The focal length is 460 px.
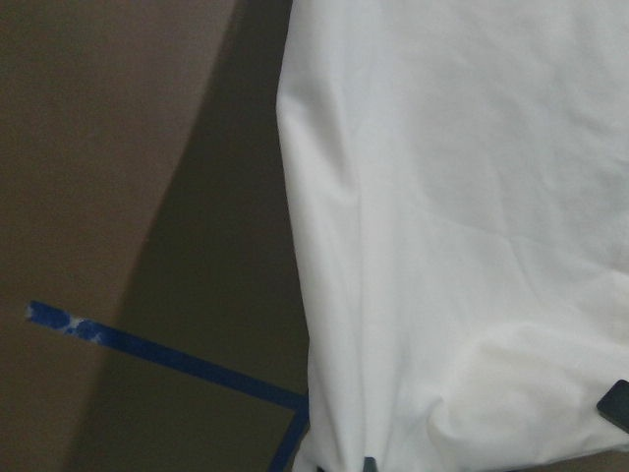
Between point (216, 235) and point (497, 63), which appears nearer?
point (216, 235)

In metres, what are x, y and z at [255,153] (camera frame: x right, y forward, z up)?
(-0.031, 0.240, 0.045)

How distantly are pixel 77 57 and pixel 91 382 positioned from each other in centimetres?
15.9

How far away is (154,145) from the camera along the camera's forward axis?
0.23m

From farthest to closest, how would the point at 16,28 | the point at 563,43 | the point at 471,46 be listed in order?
the point at 563,43
the point at 471,46
the point at 16,28

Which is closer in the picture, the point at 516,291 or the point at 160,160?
the point at 160,160

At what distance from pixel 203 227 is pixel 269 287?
0.158 ft

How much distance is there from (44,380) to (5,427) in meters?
0.03

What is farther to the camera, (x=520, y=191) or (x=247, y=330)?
(x=520, y=191)

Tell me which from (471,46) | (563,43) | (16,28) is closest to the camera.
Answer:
(16,28)

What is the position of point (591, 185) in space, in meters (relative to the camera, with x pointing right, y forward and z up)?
(0.179, 0.295, 0.035)

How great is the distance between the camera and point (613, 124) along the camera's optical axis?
29.8cm

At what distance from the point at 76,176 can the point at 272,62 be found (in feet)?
0.37

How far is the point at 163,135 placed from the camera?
0.23m

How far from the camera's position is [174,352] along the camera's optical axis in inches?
9.53

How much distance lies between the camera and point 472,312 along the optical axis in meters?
0.27

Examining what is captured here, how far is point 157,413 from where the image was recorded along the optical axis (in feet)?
0.80

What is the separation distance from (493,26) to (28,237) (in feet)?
0.89

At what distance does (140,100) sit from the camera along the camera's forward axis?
0.22 m

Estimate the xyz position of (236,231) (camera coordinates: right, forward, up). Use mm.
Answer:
(-42, 243, 4)

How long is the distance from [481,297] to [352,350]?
0.482 ft

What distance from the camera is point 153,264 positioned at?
23.3 cm

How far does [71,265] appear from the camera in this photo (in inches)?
8.76
